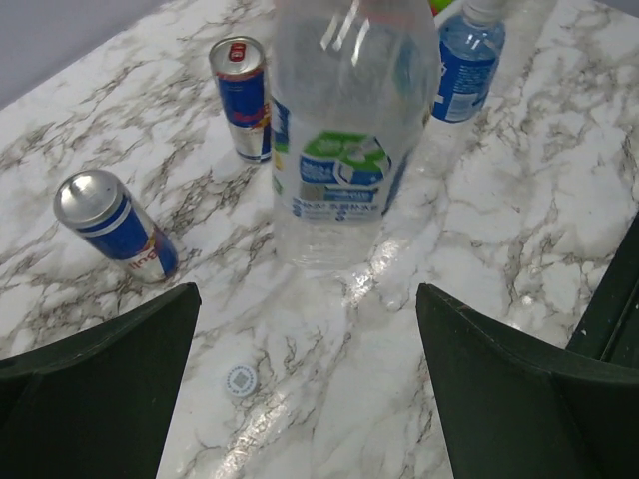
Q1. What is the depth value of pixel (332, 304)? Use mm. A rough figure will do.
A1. 394 millimeters.

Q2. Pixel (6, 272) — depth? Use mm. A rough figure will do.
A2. 410 millimeters.

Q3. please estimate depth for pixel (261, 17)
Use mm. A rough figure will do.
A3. 582 millimeters.

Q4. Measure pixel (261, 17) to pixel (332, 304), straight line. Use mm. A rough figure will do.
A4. 455 millimeters.

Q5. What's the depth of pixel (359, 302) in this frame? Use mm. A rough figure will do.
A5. 395 millimeters.

